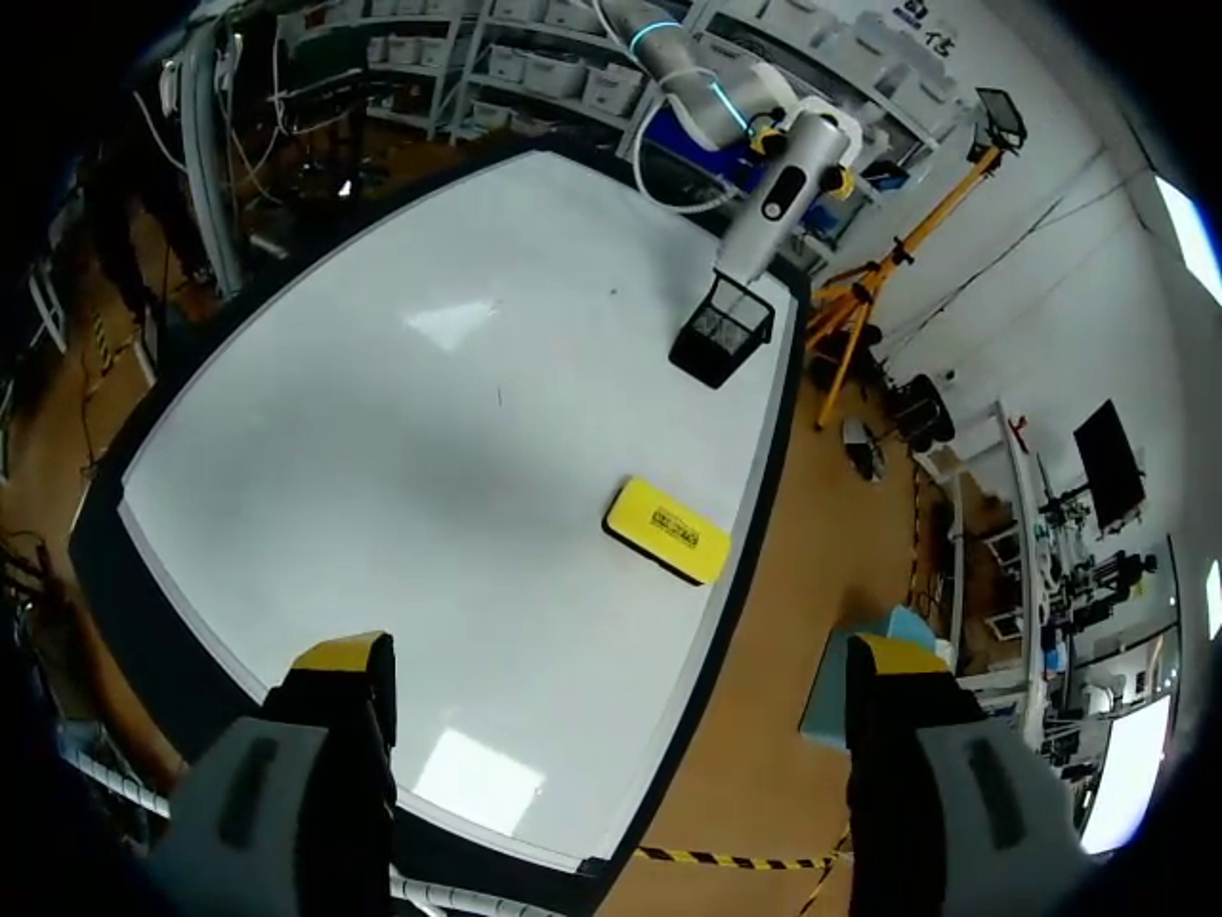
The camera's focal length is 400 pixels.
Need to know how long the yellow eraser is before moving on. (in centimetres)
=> 10.8 cm
